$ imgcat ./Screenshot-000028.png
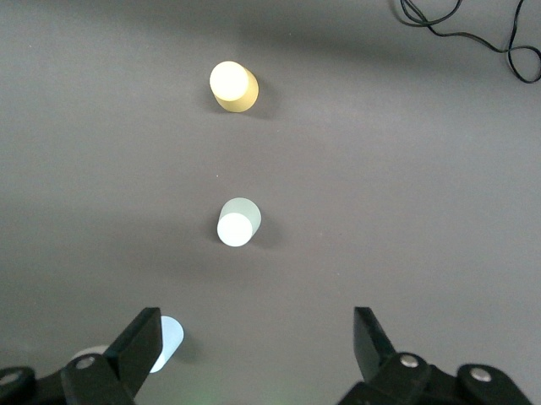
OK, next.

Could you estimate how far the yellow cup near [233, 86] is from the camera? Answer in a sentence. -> Relative to the camera, the yellow cup near [233, 86] sits at a depth of 18.9 inches.
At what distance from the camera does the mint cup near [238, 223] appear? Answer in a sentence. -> The estimated depth of the mint cup near [238, 223] from the camera is 20.0 inches.
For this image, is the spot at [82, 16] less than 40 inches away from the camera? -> yes
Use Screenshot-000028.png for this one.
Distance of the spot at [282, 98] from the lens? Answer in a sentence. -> The spot at [282, 98] appears at a camera distance of 22.4 inches.
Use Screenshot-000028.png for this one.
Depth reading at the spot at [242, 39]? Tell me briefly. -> The camera depth at the spot at [242, 39] is 21.8 inches.
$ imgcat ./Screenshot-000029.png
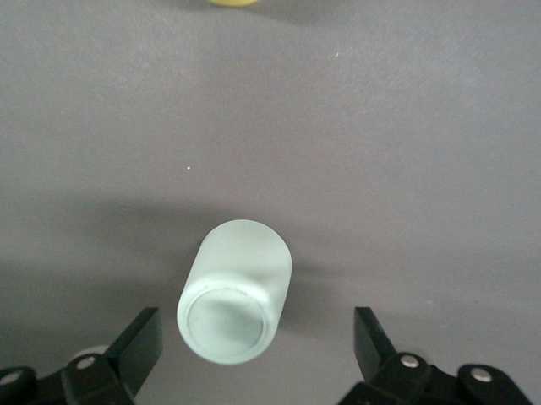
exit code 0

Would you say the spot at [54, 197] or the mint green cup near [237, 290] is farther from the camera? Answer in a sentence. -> Of the spot at [54, 197] and the mint green cup near [237, 290], the more remote from the camera is the spot at [54, 197].
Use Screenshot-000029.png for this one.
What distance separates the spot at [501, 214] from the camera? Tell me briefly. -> The depth of the spot at [501, 214] is 9.9 inches.
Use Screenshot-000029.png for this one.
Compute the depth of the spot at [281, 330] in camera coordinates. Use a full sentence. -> The distance between the camera and the spot at [281, 330] comes out to 10.7 inches.
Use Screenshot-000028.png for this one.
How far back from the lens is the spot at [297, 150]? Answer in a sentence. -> Relative to the camera, the spot at [297, 150] sits at a depth of 23.0 inches.
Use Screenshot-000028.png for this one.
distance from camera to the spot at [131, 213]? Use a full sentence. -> The distance between the camera and the spot at [131, 213] comes out to 24.1 inches.
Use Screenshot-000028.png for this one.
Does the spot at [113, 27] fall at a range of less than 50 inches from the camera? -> yes
